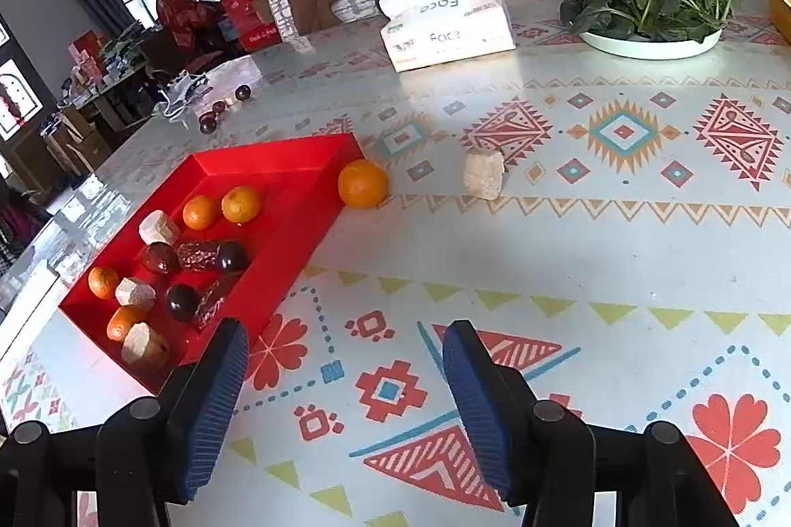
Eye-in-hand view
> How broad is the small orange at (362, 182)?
3.5 cm.
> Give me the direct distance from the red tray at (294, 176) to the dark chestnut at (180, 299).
15.7 cm.
